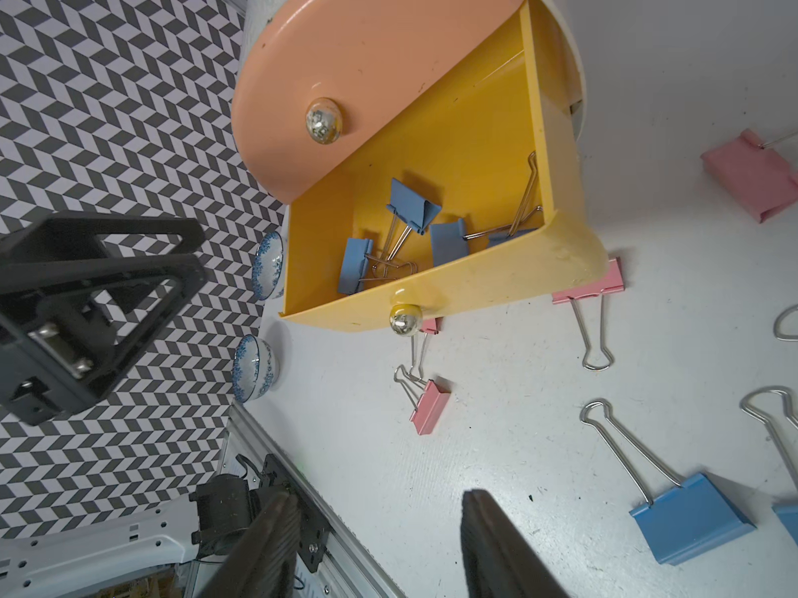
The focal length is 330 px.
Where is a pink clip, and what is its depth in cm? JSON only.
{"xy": [434, 399], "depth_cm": 33.3}
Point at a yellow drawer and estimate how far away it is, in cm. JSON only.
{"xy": [454, 146], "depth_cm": 24.9}
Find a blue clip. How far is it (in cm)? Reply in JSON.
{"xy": [357, 245], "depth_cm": 31.1}
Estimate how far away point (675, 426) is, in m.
0.217
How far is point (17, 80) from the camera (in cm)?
46.6
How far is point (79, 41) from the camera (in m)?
0.496
